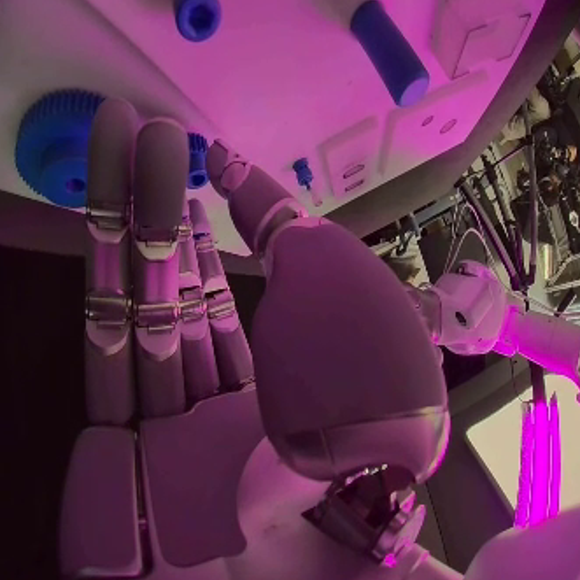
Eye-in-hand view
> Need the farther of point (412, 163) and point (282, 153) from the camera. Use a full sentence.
Given point (412, 163) and point (282, 153), the farther one from the lens is point (412, 163).
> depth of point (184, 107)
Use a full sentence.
Measured from the camera, point (184, 107) is 9.4 cm away.
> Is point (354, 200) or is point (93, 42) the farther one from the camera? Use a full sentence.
Ranking point (354, 200) and point (93, 42) by depth, the farther comes out as point (354, 200).
